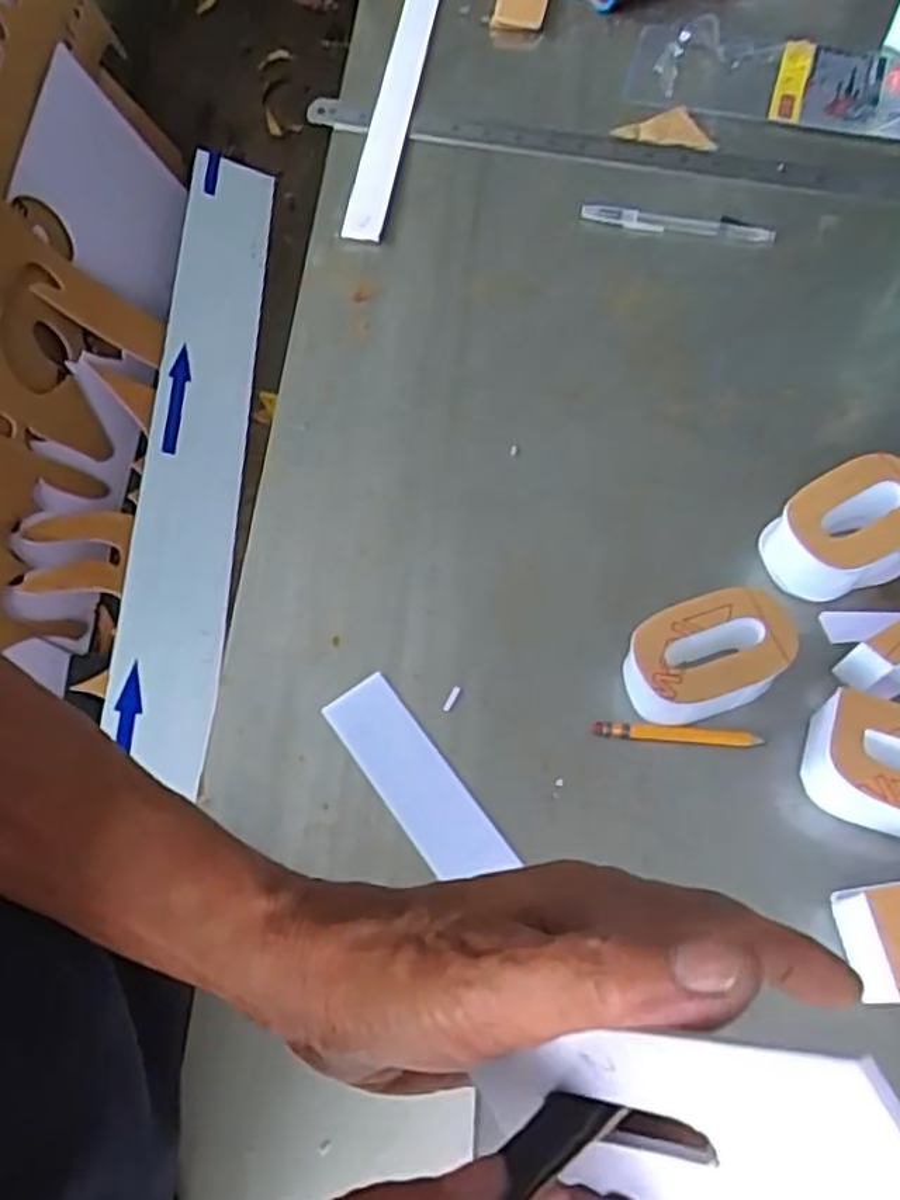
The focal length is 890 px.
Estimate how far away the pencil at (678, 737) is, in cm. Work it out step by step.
Opposite edges: (593, 729), (762, 741)
Real span across the line of sight ~ 9.1 cm
Apparent span = sqrt((762 - 593)**2 + (741 - 729)**2) = 169 px
Distance = focal length * real span / apparent span = 890 * 9.1 / 169 = 47.9 cm
